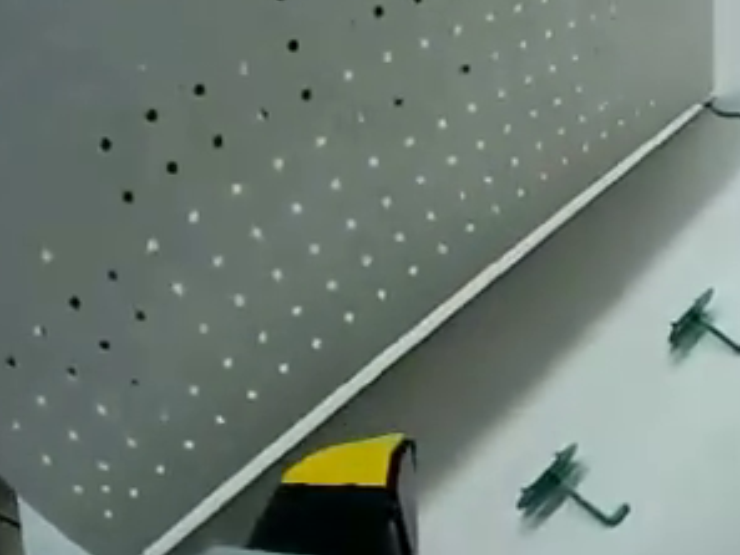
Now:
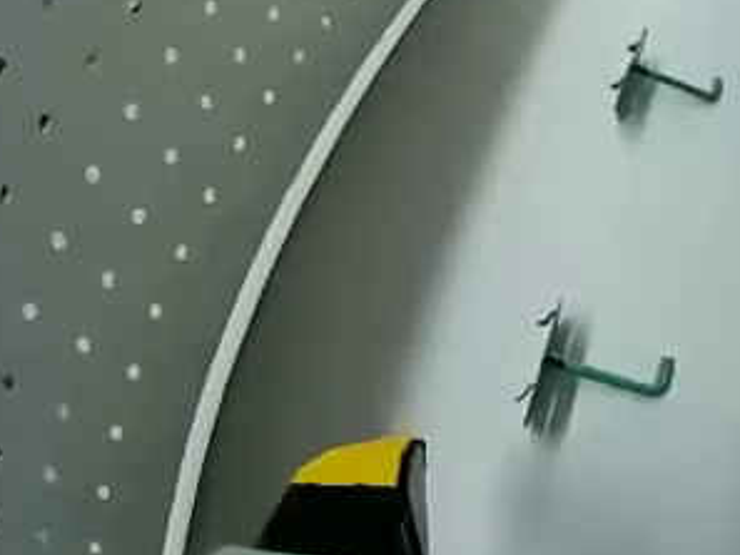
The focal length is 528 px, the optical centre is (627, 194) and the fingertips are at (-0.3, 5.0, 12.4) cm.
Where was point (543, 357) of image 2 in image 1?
[546, 470]
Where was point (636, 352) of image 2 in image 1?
[609, 495]
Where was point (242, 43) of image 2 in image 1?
[391, 192]
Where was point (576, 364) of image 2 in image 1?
[570, 487]
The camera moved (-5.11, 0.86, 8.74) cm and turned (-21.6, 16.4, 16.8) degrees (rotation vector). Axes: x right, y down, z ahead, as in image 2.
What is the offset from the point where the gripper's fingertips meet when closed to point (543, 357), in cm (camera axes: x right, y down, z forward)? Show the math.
Same point in image 1: (546, 470)
Lens distortion: too large to triangulate
Estimated depth ≈ 16.0 cm
Right of the camera ≈ -2.7 cm
Down from the camera ≈ 5.2 cm
From the fingertips = (right, down, depth) - fingertips = (-2.7, 5.2, 16.0) - (-0.3, 5.0, 12.4) = (-2.4, 0.2, 3.6) cm
Between the fingers? no
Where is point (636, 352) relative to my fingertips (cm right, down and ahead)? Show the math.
Same point in image 1: (609, 495)
Lens distortion: too large to triangulate
Estimated depth ≈ 17.2 cm
Right of the camera ≈ 0.3 cm
Down from the camera ≈ 5.3 cm
From the fingertips = (right, down, depth) - fingertips = (0.3, 5.3, 17.2) - (-0.3, 5.0, 12.4) = (0.6, 0.3, 4.8) cm
Between the fingers? no
